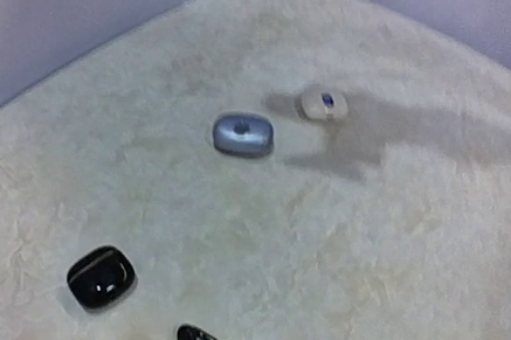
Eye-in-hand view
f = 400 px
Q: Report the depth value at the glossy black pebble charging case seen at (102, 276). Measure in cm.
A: 30.8cm
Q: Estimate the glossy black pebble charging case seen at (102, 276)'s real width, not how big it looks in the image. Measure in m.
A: 0.053m
